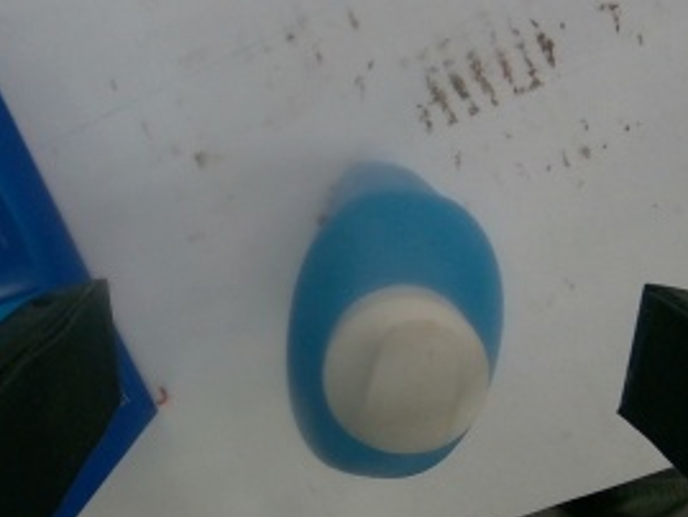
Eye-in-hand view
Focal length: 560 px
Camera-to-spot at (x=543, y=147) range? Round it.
29 cm.
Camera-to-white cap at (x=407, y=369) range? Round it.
11 cm.
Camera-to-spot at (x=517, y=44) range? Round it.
28 cm.
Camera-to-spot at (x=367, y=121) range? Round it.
28 cm.
